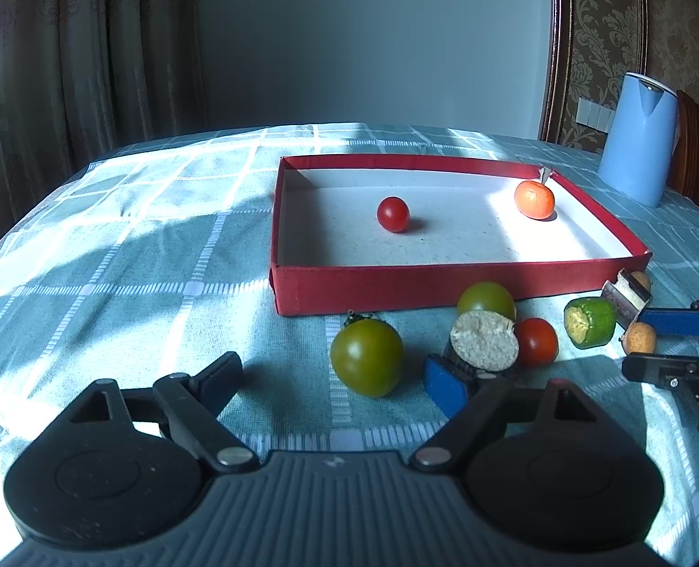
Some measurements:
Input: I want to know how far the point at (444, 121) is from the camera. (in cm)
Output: 104.8 cm.
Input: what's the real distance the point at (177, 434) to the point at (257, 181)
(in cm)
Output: 31.1 cm.
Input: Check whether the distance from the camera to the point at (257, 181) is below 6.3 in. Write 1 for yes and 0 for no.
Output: 0
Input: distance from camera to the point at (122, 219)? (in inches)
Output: 10.9 in.
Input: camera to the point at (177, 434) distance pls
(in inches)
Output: 2.9 in.
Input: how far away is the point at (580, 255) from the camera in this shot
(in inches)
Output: 10.3 in.
